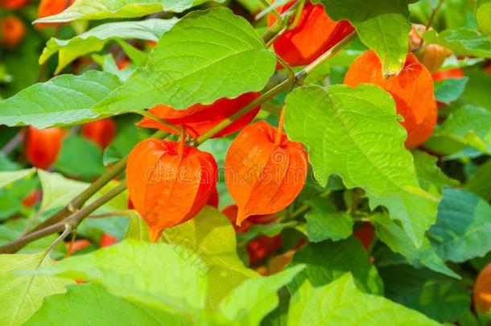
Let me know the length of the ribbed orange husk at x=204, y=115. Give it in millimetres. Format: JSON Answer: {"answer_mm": 59}
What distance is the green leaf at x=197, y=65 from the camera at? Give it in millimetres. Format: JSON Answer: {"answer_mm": 515}
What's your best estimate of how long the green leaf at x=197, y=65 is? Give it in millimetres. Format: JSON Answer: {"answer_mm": 80}
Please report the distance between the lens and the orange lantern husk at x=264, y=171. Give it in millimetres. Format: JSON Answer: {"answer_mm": 548}
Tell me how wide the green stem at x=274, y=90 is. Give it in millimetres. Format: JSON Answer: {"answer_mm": 4}
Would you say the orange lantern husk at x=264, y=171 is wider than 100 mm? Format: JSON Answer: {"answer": false}
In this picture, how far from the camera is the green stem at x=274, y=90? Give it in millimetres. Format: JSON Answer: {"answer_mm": 559}
